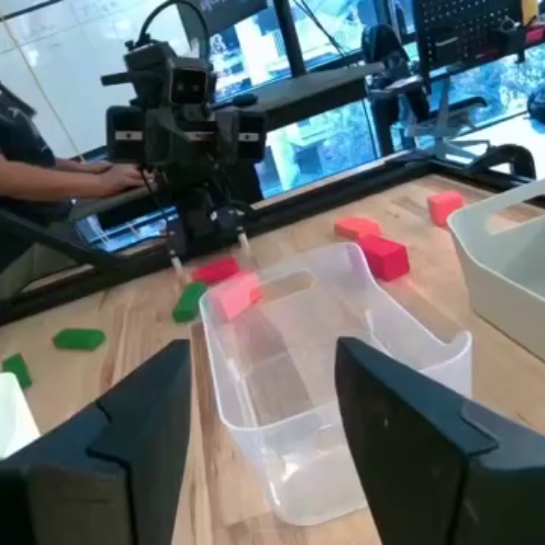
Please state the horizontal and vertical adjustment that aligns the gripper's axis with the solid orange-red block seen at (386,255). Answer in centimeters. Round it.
right by 15cm; down by 10cm

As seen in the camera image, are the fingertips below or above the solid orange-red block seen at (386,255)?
below

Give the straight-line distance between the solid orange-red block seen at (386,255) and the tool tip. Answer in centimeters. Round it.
41cm

